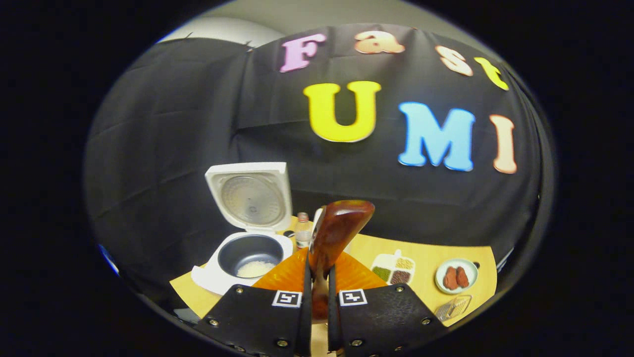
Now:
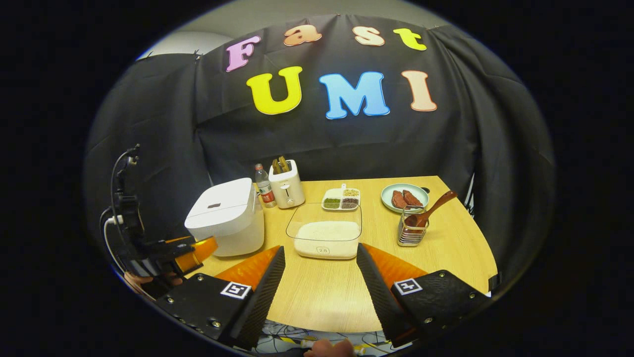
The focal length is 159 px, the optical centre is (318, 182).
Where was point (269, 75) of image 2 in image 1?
[335, 87]
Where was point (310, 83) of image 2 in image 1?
[386, 109]
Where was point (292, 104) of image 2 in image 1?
[360, 133]
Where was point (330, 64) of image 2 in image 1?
[413, 88]
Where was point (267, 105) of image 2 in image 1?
[326, 127]
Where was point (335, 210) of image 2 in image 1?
hidden
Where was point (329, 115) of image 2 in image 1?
[403, 158]
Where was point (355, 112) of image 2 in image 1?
[435, 161]
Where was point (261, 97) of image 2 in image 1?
[321, 115]
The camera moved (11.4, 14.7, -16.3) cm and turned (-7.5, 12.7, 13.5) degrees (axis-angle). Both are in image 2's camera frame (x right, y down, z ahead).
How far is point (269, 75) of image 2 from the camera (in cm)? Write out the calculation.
Same point in image 1: (335, 87)
Lens distortion: too large to triangulate
Estimated depth ≈ 65.0 cm
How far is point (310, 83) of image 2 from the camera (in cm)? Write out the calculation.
Same point in image 1: (386, 109)
Lens distortion: too large to triangulate
Estimated depth ≈ 67.8 cm
